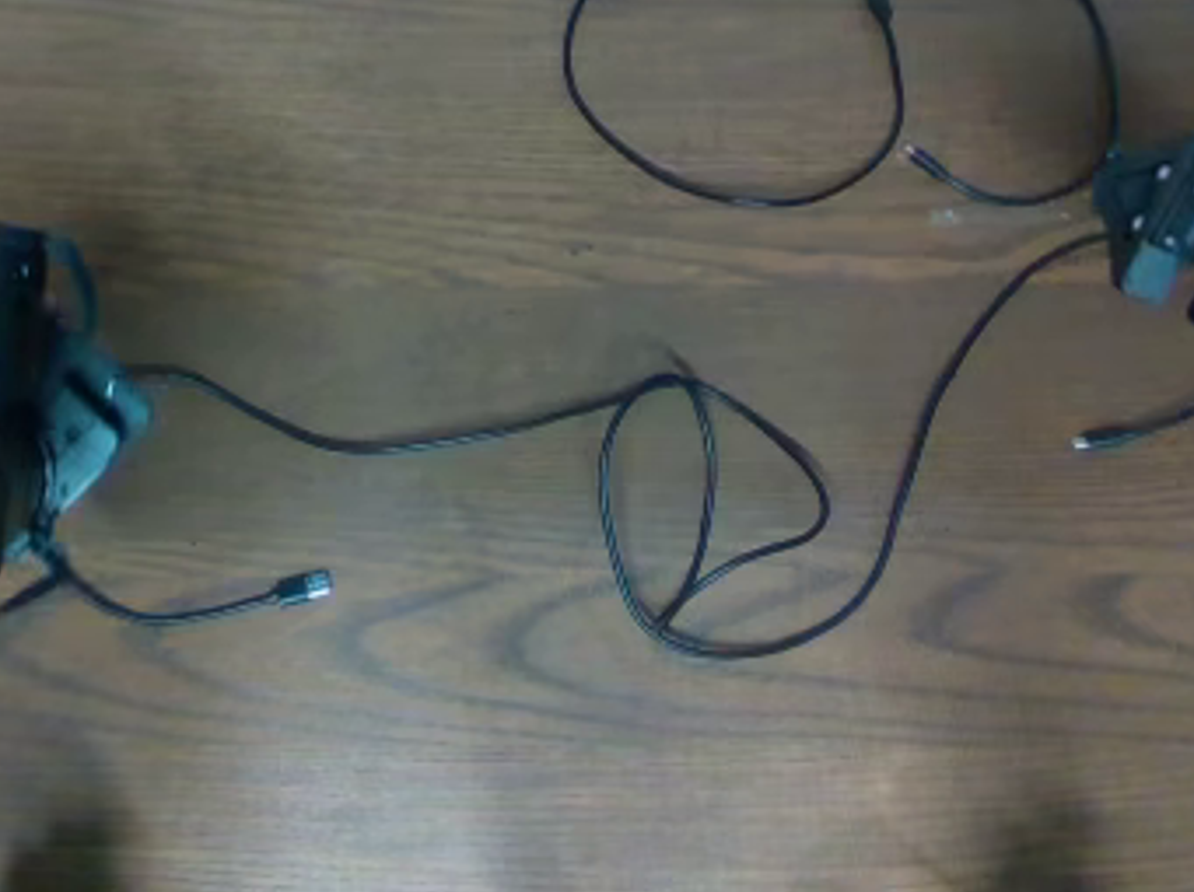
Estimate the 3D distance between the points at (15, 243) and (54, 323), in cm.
13.1
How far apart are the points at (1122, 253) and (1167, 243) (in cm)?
2.2
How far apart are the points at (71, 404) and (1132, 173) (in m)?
0.44
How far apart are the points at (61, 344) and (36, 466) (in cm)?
7.3
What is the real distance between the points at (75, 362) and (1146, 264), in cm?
42.3
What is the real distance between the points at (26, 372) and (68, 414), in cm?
9.0
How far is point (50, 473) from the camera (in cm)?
64.6
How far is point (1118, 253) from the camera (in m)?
0.62
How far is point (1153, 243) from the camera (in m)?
0.60
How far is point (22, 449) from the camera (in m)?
0.60
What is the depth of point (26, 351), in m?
0.55
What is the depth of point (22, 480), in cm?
58.3
